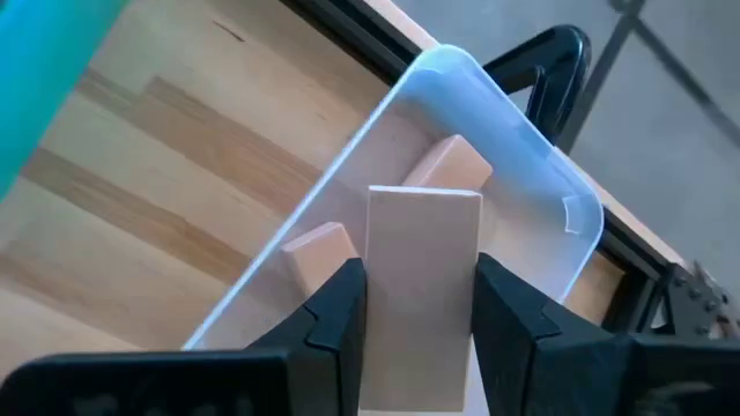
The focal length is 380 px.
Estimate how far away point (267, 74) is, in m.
0.198
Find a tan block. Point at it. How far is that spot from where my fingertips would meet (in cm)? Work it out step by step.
Where the fingertips would meet: at (414, 272), depth ≈ 10.9 cm
Tan block: at (322, 249), depth ≈ 17.5 cm
Ahead = object depth − fingertip depth = 17.5 − 10.9 = 6.6 cm
Right of the fingertips ≈ -3.6 cm
Down from the fingertips ≈ 0.0 cm
Distance = √(ahead² + right² + down²) = √(6.6² + (-3.6)² + 0.0²) = 7.5 cm
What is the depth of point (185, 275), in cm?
18.6
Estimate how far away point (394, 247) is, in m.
0.096
